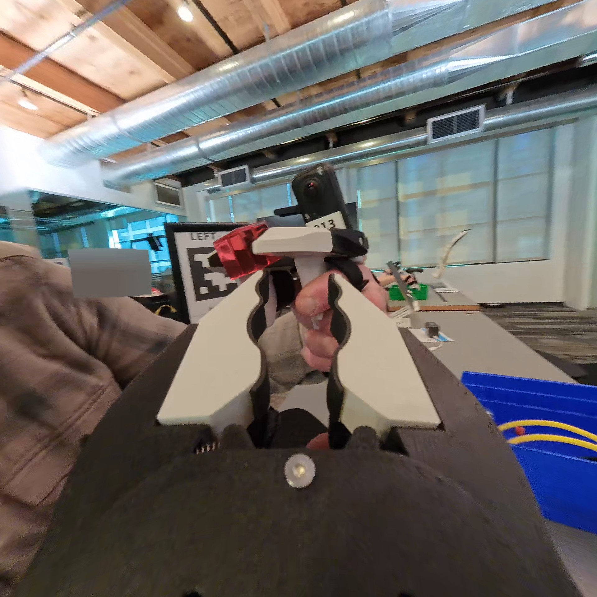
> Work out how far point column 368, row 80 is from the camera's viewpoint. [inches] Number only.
105.5
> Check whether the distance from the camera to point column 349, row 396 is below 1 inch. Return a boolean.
False
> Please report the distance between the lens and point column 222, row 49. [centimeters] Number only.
279.6
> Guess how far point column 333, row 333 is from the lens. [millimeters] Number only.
110
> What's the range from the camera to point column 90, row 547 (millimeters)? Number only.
40
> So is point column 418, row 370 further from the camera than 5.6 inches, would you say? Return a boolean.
False
